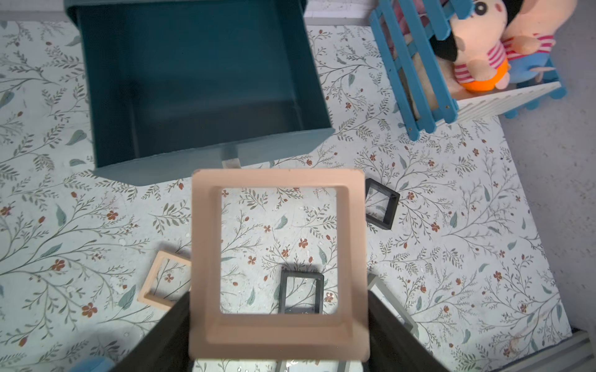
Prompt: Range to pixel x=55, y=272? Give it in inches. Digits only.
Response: 11.6

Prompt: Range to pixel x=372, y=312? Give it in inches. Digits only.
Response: 3.0

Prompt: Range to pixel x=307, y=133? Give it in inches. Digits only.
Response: 6.7

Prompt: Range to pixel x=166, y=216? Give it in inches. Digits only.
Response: 13.1

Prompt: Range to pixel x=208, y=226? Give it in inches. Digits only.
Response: 3.5

